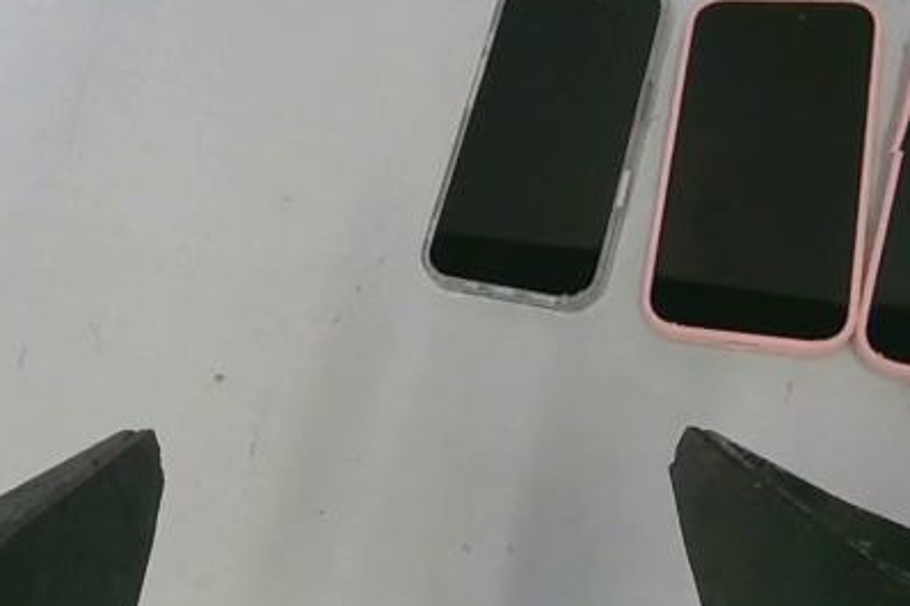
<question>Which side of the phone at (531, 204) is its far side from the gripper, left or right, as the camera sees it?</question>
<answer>right</answer>
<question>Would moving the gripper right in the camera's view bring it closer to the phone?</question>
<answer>yes</answer>
